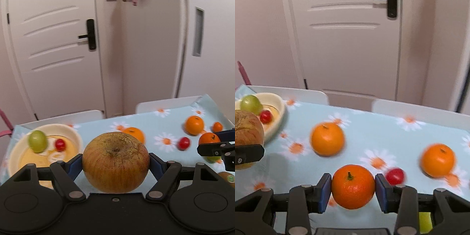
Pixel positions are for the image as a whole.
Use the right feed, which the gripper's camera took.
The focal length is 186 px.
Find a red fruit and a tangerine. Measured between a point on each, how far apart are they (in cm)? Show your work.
Red fruit: pixel (395, 176), depth ≈ 25.9 cm
Tangerine: pixel (353, 186), depth ≈ 12.5 cm
Gap across the image ≈ 6.8 cm
Depth gap = 25.9 − 12.5 = 13.4 cm
Distance = √(gap across the image² + depth gap²) = √(6.8² + 13.4²) = 15.0 cm
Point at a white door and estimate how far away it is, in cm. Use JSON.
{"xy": [349, 38], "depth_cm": 112.8}
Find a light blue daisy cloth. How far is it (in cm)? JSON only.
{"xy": [374, 135], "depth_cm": 35.3}
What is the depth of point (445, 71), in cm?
49.2
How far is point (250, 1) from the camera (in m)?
0.768
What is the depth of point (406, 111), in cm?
36.9
